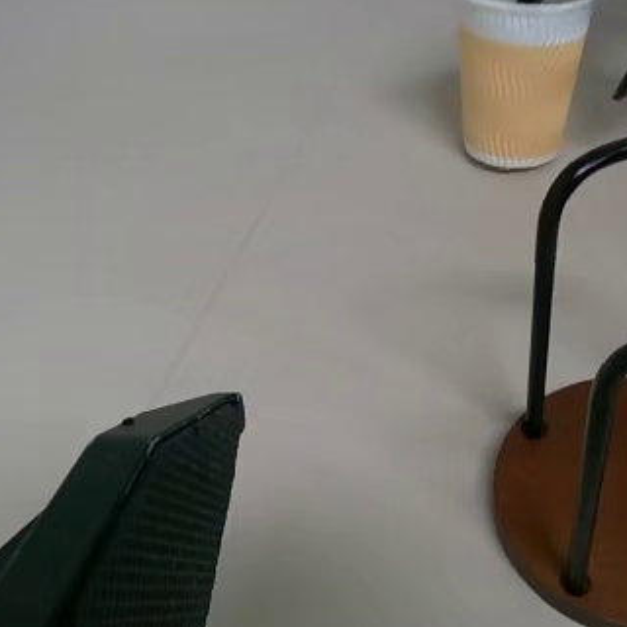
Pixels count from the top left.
The width across the cup @ x=518, y=48 works out to 5.8 cm.
The camera sees the cup @ x=518, y=48 at a depth of 36.2 cm.
Lengthwise, the cup @ x=518, y=48 comes in at around 8.2 cm.
